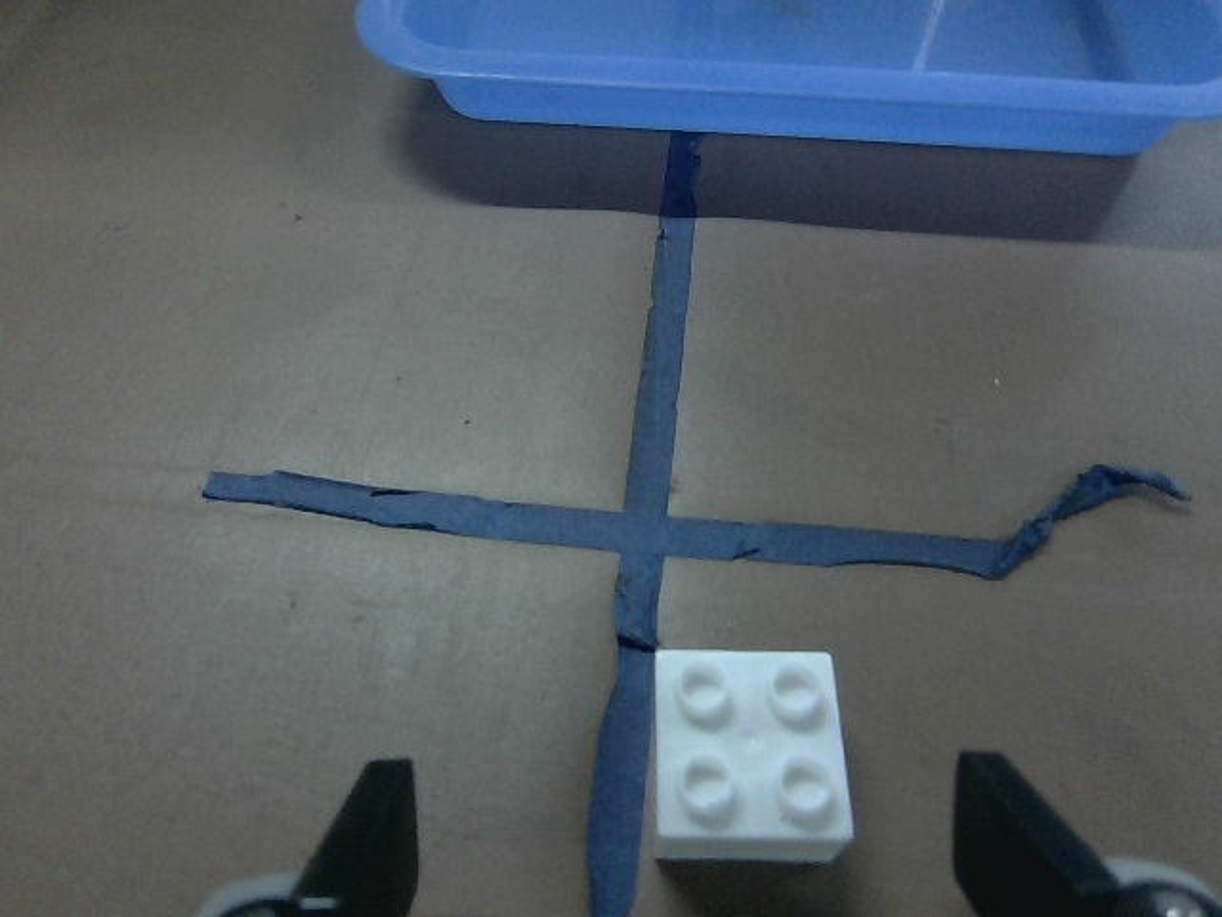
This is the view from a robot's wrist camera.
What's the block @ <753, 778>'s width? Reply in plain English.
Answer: Width-wise, the block @ <753, 778> comes in at 1.2 inches.
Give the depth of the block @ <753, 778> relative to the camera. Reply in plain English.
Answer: The depth of the block @ <753, 778> is 5.8 inches.
